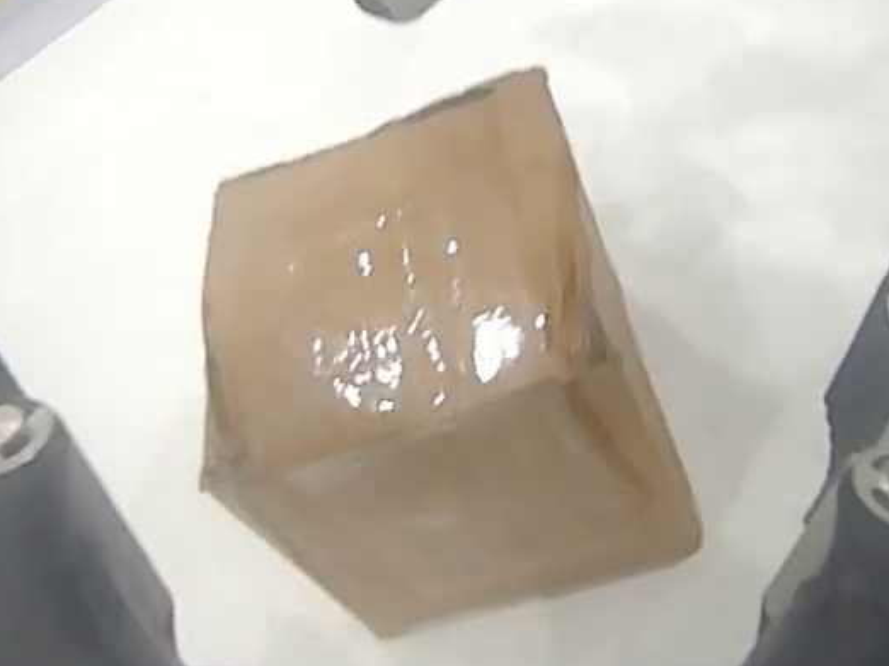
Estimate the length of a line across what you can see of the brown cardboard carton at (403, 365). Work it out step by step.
Actual span ~ 10.3 cm
Edges: (327, 150), (488, 606)
Span in the image = sqrt((488 - 327)**2 + (606 - 150)**2) = 484 px
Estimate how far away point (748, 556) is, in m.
0.173
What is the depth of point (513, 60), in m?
0.322
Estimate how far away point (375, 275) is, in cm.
14.3
